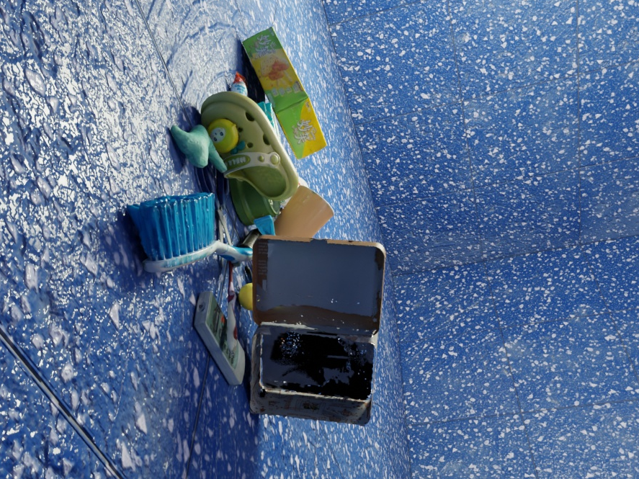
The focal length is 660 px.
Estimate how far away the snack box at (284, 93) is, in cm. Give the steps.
Opposite edges: (258, 32), (314, 152)
Physical span across the line of sight ≈ 25.9 cm
Span in the image = √((314 - 258)² + (152 - 32)²) = 132 px
Distance = focal length × physical span / span in the image = 660 × 25.9 / 132 = 129.5 cm
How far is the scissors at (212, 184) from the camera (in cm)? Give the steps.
Opposite edges: (209, 165), (222, 241)
Physical span across the line of sight ≈ 11.1 cm
Span in the image = √((222 - 209)² + (241 - 165)²) = 77 px
Distance = focal length × physical span / span in the image = 660 × 11.1 / 77 = 95.1 cm
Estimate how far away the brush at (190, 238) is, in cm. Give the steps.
Opposite edges: (144, 263), (251, 249)
Physical span across the line of sight ≈ 13.2 cm
Span in the image = √((251 - 144)² + (263 - 249)²) = 108 px
Distance = focal length × physical span / span in the image = 660 × 13.2 / 108 = 80.7 cm
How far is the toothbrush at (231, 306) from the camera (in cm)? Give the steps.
Opposite edges: (228, 264), (232, 349)
Physical span across the line of sight ≈ 11.3 cm
Span in the image = √((232 - 228)² + (349 - 264)²) = 85 px
Distance = focal length × physical span / span in the image = 660 × 11.3 / 85 = 87.7 cm
